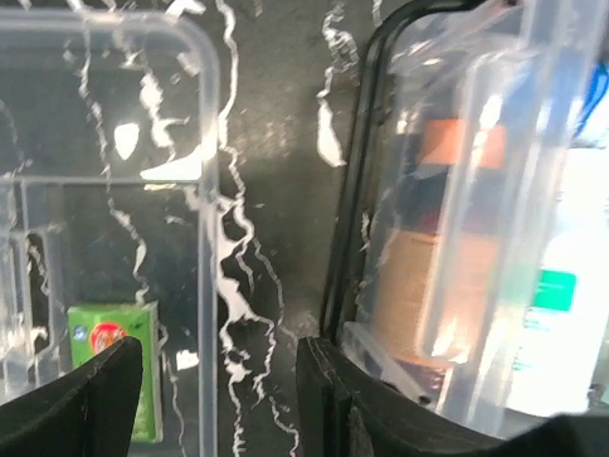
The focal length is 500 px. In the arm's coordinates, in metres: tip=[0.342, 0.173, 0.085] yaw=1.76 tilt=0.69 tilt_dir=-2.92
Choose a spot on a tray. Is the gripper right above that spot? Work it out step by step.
Tray: pixel (5, 234)
Going straight down, the gripper lands at: (225, 298)
Gap right in the picture ≈ -0.093 m
Gap up in the picture ≈ 0.028 m
Picture right, in the arm's axes = (cos(yaw), sin(yaw)) = (cos(1.76), sin(1.76)) = (-0.188, 0.982)
Picture up, in the arm's axes = (-sin(yaw), cos(yaw)) = (-0.982, -0.188)
Move = gap right · picture right + gap up · picture up = -0.093 · (-0.188, 0.982) + 0.028 · (-0.982, -0.188) = (-0.010, -0.097) m
New position = tip + move = (0.342, 0.173) + (-0.010, -0.097) = (0.332, 0.076) m
Distance to move = √((-0.010)² + (-0.097)²) = 0.098 m
Lined up (within 0.02 m)? 0.098 ≥ 0.02, so no
